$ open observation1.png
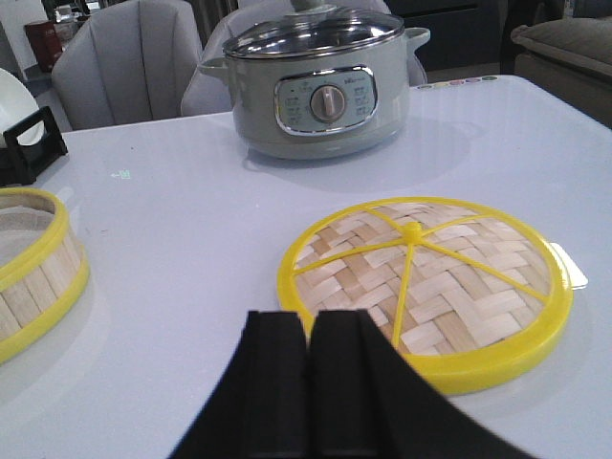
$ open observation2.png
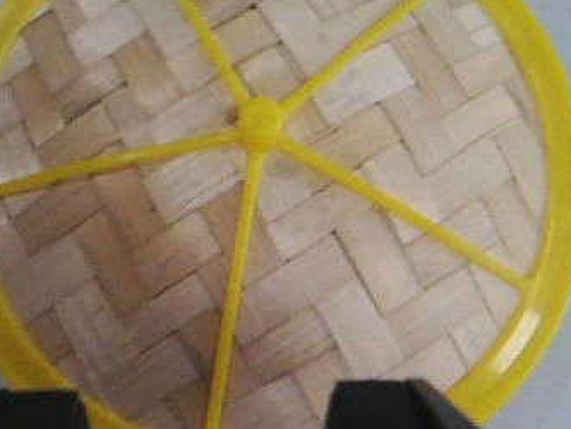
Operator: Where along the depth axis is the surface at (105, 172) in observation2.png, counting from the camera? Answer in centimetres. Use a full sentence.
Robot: The depth of the surface at (105, 172) in observation2.png is 26.8 cm.
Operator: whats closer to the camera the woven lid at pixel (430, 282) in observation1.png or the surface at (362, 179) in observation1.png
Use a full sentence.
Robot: Between the woven lid at pixel (430, 282) in observation1.png and the surface at (362, 179) in observation1.png, the one more in the foreground is the woven lid at pixel (430, 282) in observation1.png.
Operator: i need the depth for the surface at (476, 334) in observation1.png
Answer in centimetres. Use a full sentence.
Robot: Relative to the camera, the surface at (476, 334) in observation1.png sits at a depth of 29.7 cm.
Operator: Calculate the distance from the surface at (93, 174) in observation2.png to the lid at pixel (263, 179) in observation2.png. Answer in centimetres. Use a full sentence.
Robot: distance from the surface at (93, 174) in observation2.png to the lid at pixel (263, 179) in observation2.png is roughly 5.5 cm
